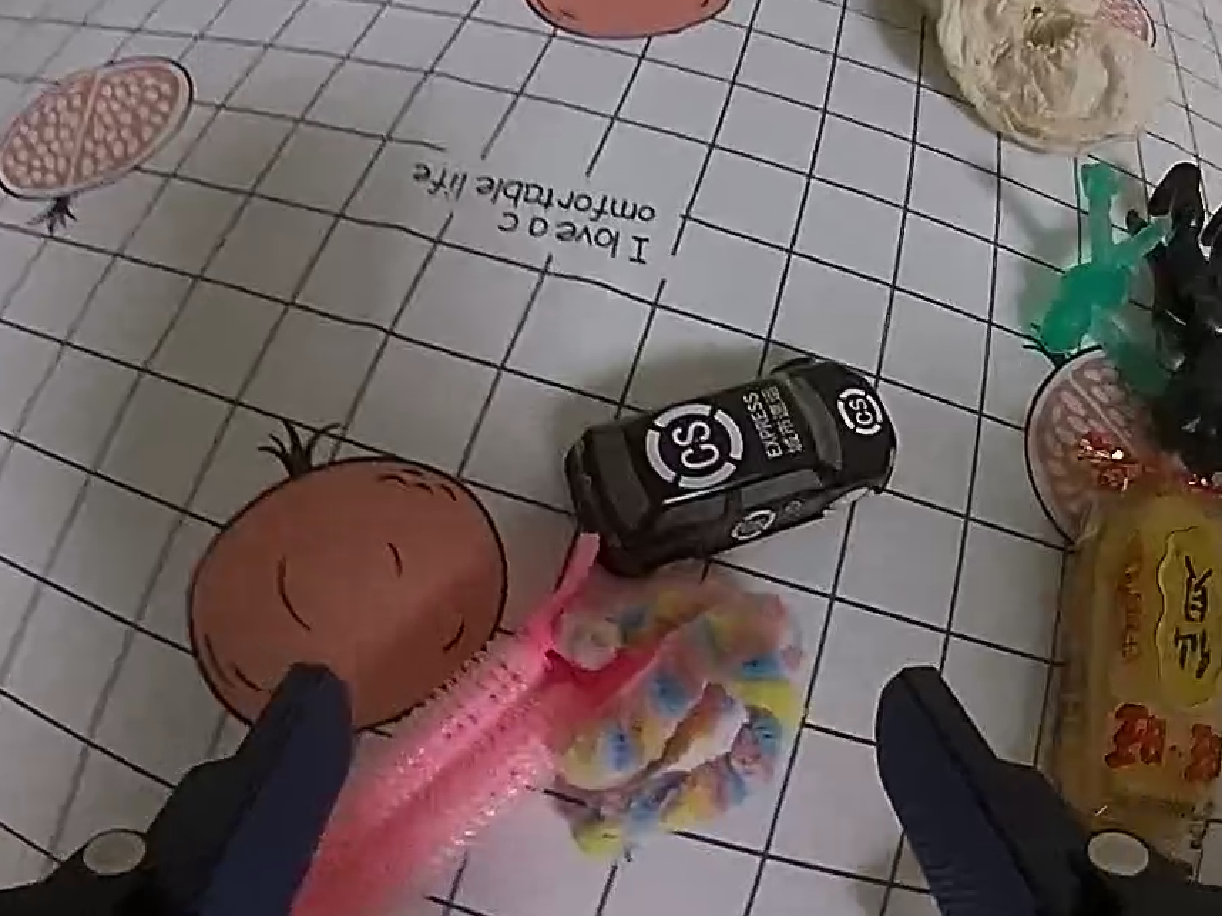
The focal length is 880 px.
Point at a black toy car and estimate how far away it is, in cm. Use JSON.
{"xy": [718, 470], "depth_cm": 16.8}
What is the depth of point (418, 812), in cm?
14.4
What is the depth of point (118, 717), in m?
0.166
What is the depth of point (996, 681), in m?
0.182
